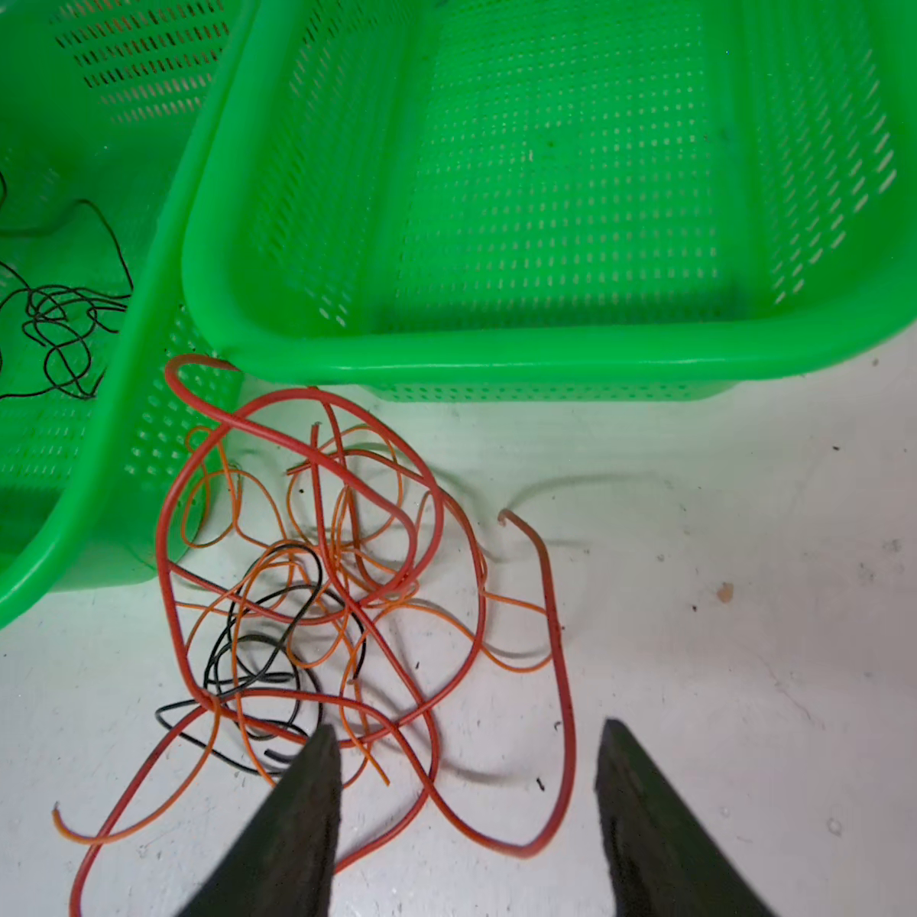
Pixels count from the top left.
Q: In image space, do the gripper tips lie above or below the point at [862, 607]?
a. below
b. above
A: a.
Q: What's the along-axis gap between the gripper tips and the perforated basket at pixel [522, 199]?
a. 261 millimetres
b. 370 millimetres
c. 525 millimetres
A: a.
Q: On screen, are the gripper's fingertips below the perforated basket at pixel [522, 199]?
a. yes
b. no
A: a.
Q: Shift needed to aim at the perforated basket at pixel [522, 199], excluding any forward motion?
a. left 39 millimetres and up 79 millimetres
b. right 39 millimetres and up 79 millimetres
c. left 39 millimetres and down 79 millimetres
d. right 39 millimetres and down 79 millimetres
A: b.
